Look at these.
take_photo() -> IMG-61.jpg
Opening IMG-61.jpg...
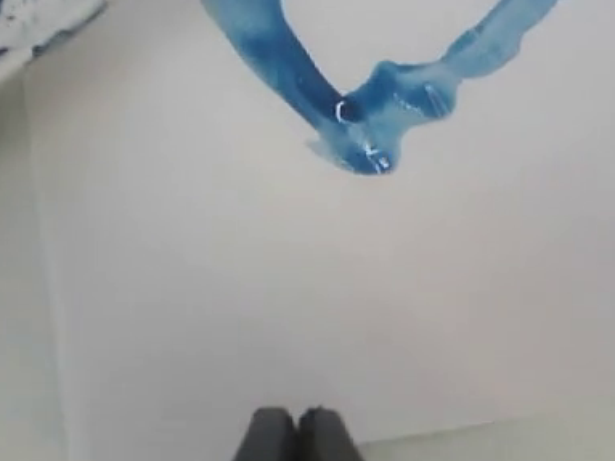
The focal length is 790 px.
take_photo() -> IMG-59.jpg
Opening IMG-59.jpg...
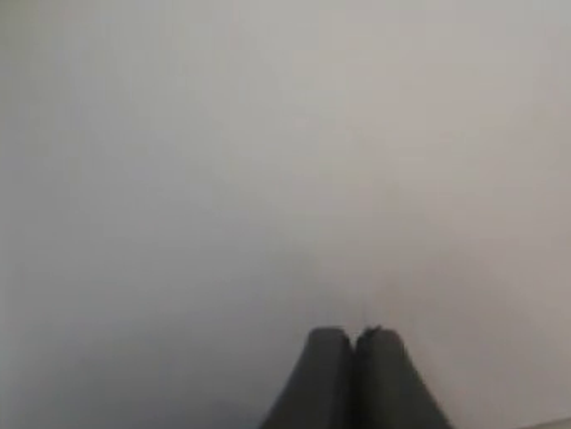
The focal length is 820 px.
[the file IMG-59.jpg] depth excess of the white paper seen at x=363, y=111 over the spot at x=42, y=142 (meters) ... 0.026
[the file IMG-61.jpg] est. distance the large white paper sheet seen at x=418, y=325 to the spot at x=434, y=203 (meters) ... 0.037
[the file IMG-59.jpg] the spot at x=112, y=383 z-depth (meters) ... 0.119
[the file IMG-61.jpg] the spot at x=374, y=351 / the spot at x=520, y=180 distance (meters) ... 0.074
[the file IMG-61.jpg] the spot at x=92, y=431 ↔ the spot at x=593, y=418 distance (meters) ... 0.117
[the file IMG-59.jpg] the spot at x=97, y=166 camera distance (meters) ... 0.131
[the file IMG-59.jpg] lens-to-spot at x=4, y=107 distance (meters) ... 0.130
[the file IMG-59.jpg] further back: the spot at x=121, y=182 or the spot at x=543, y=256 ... spot at x=543, y=256
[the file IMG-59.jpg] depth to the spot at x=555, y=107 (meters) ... 0.175
